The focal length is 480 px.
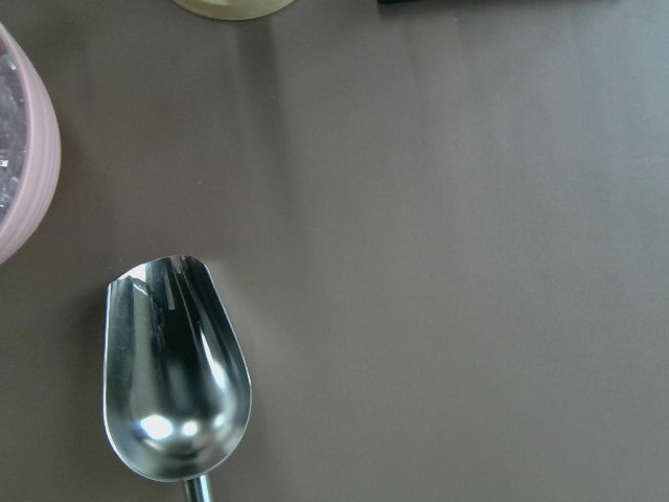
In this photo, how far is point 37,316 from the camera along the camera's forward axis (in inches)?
14.00

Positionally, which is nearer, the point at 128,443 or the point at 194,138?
the point at 128,443

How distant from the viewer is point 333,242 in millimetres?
363

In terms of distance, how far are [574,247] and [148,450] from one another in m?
0.338

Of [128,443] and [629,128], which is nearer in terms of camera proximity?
[128,443]

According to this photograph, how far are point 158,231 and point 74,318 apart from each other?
0.290 feet

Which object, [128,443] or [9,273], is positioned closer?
[128,443]

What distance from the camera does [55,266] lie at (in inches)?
14.04

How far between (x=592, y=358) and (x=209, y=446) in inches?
11.31

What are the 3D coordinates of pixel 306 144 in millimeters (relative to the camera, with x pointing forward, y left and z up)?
(363, 22, 79)

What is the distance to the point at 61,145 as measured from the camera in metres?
0.358

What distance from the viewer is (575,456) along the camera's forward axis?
0.365 metres

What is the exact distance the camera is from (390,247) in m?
0.364

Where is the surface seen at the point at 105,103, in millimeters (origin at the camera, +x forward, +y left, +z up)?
(360, 172, 109)

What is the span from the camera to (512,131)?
36.8 cm

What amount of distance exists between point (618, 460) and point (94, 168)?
451 mm

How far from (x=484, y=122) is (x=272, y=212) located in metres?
0.175

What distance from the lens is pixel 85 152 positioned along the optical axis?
35.9 centimetres

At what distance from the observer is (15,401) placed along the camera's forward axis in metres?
0.354

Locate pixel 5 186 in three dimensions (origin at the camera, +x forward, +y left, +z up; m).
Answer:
(0.300, 0.205, 0.039)

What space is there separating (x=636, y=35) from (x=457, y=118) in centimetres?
15.5
